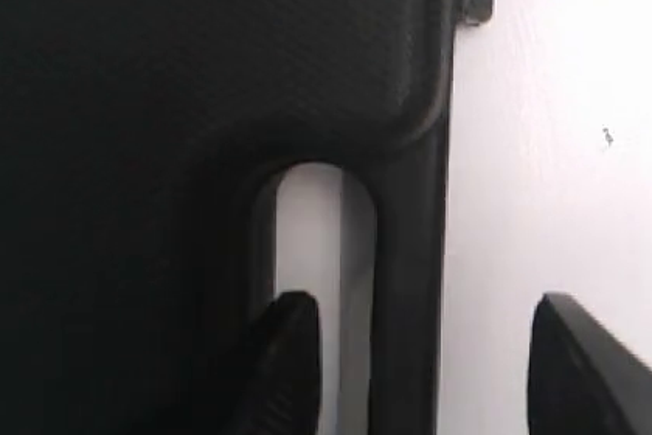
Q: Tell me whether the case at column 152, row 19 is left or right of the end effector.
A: left
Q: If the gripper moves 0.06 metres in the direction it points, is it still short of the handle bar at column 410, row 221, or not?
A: no
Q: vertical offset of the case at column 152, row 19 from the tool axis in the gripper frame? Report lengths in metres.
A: up 0.052 metres
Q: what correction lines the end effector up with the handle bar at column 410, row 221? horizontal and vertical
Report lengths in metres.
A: left 0.002 metres; up 0.012 metres
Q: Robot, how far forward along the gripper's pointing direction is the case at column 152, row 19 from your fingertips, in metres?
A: 0.033 metres
